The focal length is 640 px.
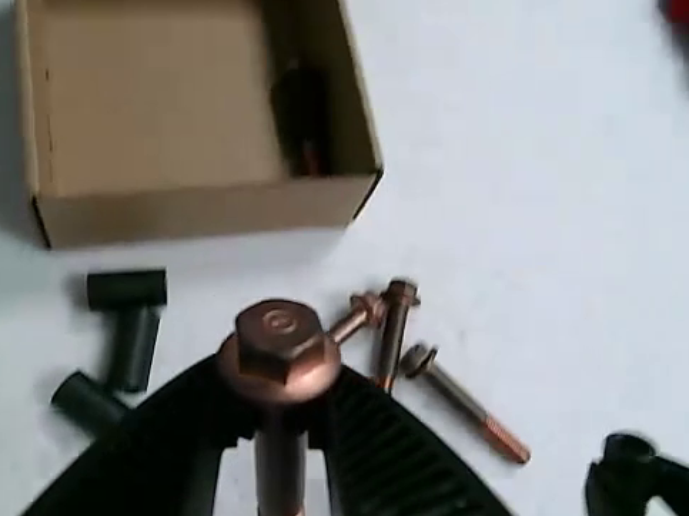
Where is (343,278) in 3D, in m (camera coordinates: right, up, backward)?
(-0.001, -0.011, -0.327)

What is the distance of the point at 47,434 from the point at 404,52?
0.288 m

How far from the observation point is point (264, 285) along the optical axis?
314mm

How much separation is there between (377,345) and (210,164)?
0.126m

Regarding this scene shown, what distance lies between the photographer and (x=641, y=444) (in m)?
0.246

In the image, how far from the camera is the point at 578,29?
43.9cm

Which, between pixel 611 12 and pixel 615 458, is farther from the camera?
pixel 611 12

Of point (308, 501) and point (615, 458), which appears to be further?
point (308, 501)

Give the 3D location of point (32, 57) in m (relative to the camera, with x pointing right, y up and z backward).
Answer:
(-0.139, 0.089, -0.282)

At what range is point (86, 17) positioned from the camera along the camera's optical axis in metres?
0.346

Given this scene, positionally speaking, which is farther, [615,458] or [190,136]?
[190,136]

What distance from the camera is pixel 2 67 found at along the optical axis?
0.325 metres

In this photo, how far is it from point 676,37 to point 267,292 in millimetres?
345

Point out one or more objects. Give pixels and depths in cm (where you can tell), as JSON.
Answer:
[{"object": "copper bolt", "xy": [277, 481]}, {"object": "cardboard box", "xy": [207, 207], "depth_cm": 28.7}]

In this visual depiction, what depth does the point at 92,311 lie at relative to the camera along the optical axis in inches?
11.06

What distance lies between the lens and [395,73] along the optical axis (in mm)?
388

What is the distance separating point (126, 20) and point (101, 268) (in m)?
0.146

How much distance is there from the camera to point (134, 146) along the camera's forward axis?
324 mm
